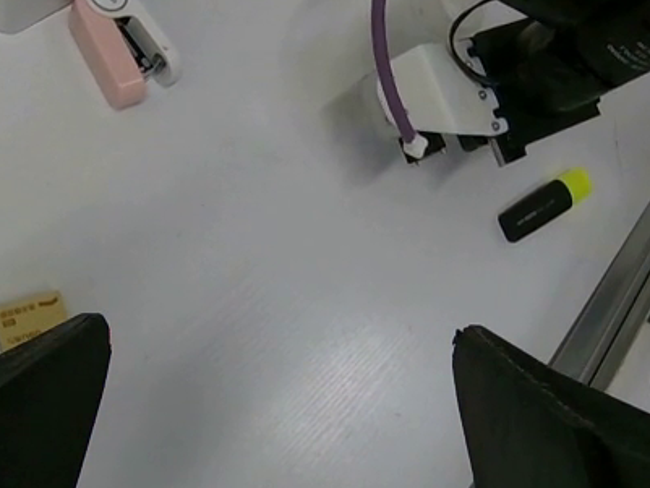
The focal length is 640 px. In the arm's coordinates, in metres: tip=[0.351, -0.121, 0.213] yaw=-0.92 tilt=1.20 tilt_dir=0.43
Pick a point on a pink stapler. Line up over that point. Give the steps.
Pink stapler: at (125, 46)
Where the gripper would land: (96, 384)
Offset right in the image ≈ -0.008 m, ignoring height (the point only appears right of the landing spot because of the viewpoint)
Offset up in the image ≈ 0.174 m
Image right, in the arm's axes = (cos(yaw), sin(yaw)) = (cos(-0.92), sin(-0.92)) = (0.606, -0.796)
Image up, in the arm's axes = (-sin(yaw), cos(yaw)) = (0.796, 0.606)
Move = offset right × image right + offset up × image up = -0.008 × (0.606, -0.796) + 0.174 × (0.796, 0.606) = (0.134, 0.112) m
Goal = tip + move = (0.351, -0.121) + (0.134, 0.112) = (0.485, -0.009) m
Distance to move = √(0.134² + 0.112²) = 0.175 m
Lined up before the move (within 0.02 m)? 0.175 ≥ 0.02, so no
